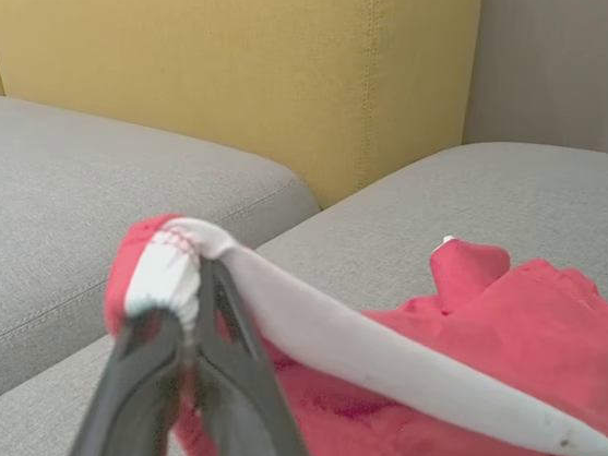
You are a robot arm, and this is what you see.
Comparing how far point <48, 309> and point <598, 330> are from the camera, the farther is point <48, 309>.
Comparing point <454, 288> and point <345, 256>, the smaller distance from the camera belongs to point <454, 288>.
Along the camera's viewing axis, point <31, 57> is one thousand one hundred eighty-three millimetres out.
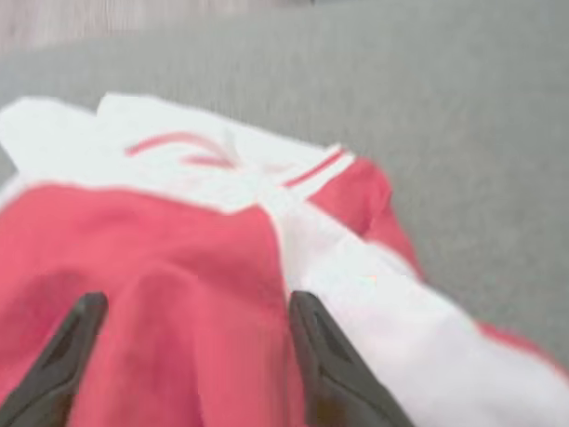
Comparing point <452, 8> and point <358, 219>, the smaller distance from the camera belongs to point <358, 219>.
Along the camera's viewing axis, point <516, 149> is two hundred four millimetres out.
